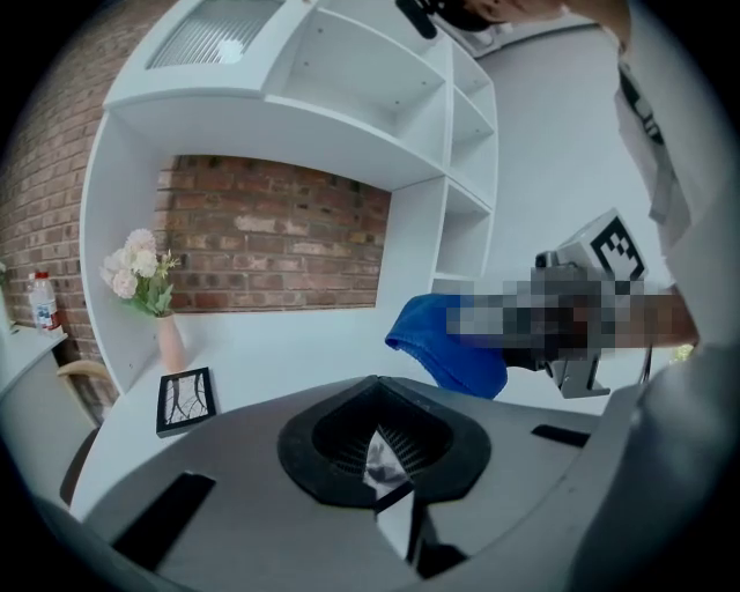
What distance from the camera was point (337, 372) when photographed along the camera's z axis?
488 millimetres

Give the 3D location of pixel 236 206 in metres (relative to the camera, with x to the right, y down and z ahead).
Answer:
(-0.386, -0.248, 0.387)

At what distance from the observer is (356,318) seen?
0.60 meters

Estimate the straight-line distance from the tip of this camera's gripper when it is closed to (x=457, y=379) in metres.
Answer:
0.07

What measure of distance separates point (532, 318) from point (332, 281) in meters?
0.57

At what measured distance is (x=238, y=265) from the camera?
0.44 m

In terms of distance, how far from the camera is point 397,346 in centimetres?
16.3

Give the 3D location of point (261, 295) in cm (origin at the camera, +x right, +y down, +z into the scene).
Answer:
(-35.1, 0.4, 49.4)

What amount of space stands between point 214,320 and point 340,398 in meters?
0.51

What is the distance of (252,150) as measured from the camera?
0.29 meters

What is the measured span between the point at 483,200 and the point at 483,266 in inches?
8.62

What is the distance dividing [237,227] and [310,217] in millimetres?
219

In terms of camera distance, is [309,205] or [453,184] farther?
[309,205]

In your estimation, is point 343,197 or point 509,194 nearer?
point 343,197

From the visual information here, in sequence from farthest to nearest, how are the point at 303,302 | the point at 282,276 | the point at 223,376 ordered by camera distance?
the point at 303,302 → the point at 282,276 → the point at 223,376

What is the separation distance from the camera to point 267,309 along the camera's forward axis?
1.684 feet

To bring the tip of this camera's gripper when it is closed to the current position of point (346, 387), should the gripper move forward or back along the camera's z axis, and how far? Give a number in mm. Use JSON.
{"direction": "back", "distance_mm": 20}

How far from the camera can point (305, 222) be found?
504mm

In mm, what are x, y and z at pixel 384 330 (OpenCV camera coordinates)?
(37, 123, 586)

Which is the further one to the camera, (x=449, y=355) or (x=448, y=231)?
(x=448, y=231)

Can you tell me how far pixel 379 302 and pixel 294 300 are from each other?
292 mm

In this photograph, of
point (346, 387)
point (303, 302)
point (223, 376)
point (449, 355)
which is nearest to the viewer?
point (346, 387)

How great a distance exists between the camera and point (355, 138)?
262 millimetres

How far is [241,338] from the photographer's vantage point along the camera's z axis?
0.42 meters

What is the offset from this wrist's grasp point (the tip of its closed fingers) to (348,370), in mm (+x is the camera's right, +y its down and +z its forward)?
(-84, 182, 397)

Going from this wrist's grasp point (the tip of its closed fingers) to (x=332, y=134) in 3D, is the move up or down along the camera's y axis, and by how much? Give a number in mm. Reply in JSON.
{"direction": "up", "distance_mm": 349}

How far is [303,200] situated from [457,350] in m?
0.56
